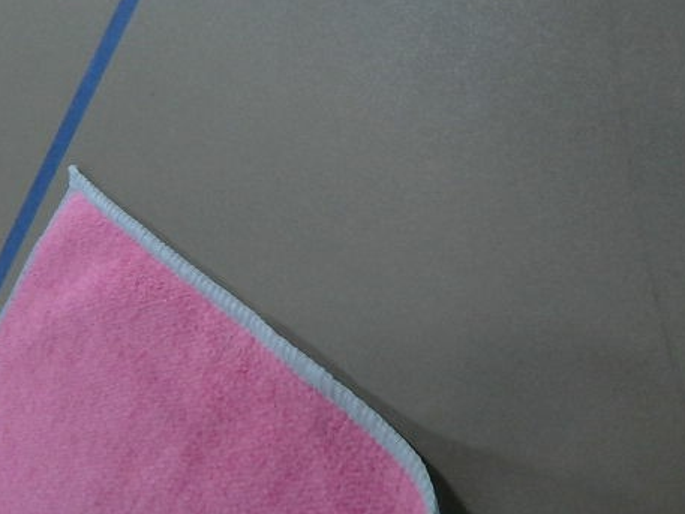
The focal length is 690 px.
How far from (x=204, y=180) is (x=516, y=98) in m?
0.116

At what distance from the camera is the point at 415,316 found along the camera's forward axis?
7.94 inches

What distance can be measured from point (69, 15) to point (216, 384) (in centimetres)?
17.9

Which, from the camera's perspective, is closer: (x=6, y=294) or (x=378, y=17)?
(x=378, y=17)

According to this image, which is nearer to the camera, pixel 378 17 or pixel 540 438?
pixel 540 438

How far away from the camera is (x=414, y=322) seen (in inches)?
7.95

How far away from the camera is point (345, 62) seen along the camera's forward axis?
0.736 ft

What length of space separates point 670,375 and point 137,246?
187 mm

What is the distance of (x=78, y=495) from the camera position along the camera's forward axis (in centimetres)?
25.9

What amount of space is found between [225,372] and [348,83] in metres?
0.103

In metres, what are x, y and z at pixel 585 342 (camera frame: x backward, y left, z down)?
(-0.176, -0.063, 0.022)

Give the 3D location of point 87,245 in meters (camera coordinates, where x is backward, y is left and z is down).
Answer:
(-0.276, 0.100, -0.005)

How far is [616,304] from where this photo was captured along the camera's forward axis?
173 mm

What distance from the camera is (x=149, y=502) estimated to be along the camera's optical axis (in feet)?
0.785

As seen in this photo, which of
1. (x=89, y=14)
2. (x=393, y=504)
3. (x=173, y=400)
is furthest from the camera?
(x=89, y=14)

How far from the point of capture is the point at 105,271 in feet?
0.878

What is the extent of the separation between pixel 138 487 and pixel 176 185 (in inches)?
4.25

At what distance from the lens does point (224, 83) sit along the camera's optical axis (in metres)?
0.251

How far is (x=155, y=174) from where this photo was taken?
0.264 meters

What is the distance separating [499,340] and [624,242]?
0.137 feet

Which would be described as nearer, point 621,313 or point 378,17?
point 621,313

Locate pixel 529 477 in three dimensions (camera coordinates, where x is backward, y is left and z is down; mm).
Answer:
(-180, -49, 58)

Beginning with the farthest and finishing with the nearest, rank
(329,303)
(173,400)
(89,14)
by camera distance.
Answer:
(89,14) → (173,400) → (329,303)
